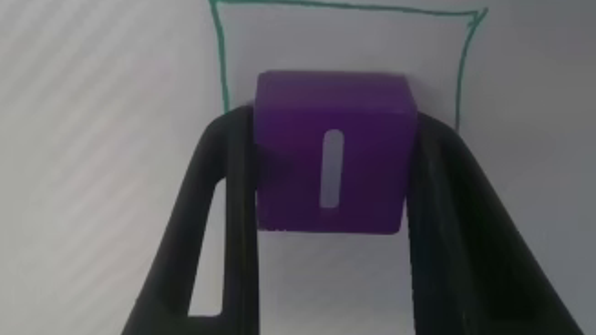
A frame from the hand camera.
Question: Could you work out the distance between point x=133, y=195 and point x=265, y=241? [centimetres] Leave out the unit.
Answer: 3.3

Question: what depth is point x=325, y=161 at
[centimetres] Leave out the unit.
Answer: 11.3

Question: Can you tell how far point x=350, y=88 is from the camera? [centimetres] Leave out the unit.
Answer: 11.4

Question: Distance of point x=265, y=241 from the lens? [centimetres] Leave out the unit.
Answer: 14.2

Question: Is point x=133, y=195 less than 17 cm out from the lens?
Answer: yes

